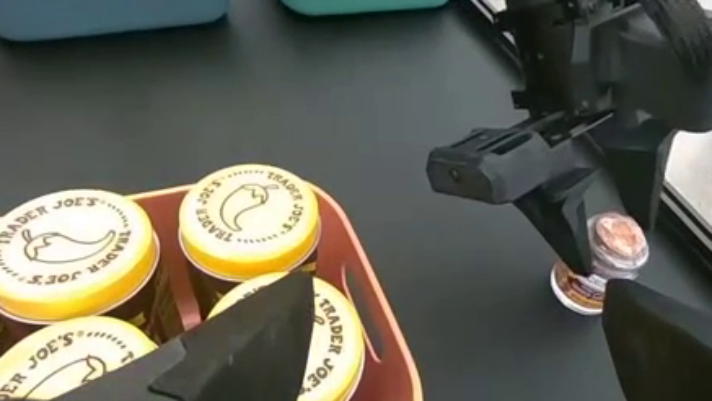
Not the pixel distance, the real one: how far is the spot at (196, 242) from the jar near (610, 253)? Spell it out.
twenty-one centimetres
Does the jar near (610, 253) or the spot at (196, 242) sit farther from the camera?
the jar near (610, 253)
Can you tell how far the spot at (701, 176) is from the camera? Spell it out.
one hundred seventy-six centimetres
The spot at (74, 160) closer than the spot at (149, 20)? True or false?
true
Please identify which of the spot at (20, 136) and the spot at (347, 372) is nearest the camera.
the spot at (347, 372)
